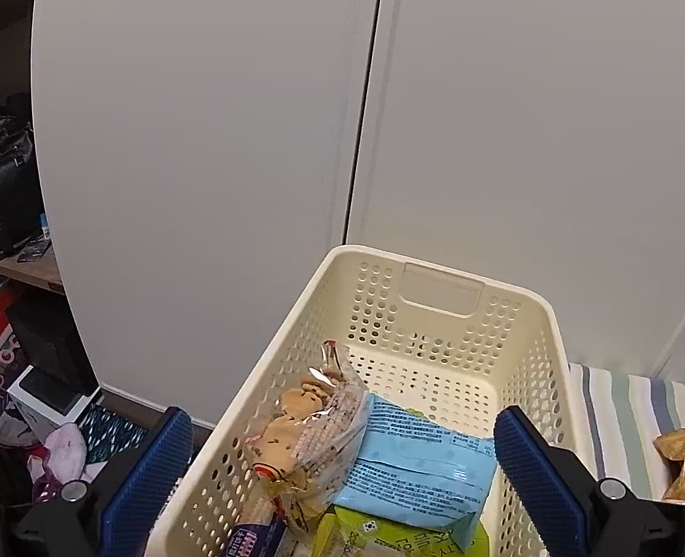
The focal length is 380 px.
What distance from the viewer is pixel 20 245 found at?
1.977ft

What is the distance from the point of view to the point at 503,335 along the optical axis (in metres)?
0.33

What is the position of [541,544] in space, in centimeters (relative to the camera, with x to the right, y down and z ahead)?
(11.7, 15.2, 15.8)

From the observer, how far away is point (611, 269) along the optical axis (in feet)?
1.10

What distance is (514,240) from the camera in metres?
0.35

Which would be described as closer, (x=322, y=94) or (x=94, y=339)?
(x=322, y=94)

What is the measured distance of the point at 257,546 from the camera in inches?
6.44

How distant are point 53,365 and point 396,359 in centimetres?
72.5

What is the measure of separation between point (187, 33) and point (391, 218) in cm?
28.5

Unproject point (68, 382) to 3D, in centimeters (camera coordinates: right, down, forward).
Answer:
(-59.4, 21.2, 64.3)

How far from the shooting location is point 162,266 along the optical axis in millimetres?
458

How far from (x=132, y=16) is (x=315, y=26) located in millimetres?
211

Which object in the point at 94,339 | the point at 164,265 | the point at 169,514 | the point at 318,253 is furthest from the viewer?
the point at 94,339

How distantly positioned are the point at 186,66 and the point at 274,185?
0.530ft

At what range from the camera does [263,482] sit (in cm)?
15.7

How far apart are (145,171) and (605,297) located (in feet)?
1.79

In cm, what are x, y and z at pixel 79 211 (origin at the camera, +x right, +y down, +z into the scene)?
(-37.0, -10.2, 44.0)

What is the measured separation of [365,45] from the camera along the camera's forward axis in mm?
289

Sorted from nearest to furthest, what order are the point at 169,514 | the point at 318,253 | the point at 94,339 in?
1. the point at 169,514
2. the point at 318,253
3. the point at 94,339

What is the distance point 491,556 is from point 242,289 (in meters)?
0.39

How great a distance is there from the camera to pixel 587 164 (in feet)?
0.97

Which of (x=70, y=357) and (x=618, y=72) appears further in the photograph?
(x=70, y=357)

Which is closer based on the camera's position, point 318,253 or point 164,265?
point 318,253
